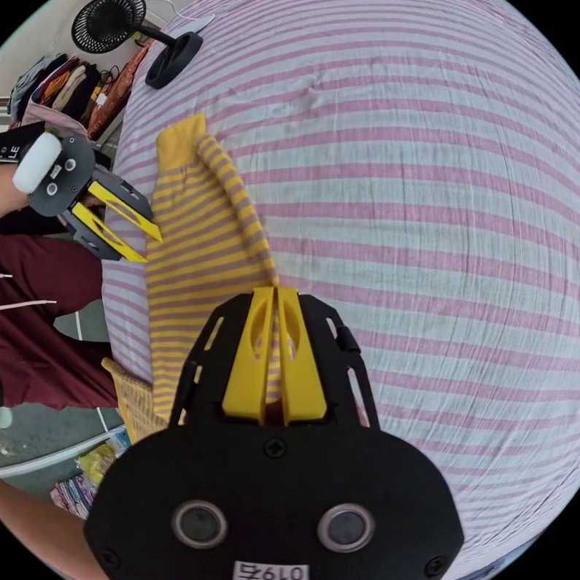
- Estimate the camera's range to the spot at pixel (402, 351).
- 13.4 centimeters
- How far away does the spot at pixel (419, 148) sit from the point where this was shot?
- 10.8 centimeters
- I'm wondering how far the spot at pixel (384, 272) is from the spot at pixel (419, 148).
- 9.6 centimeters
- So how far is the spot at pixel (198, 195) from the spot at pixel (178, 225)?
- 4.0 centimeters
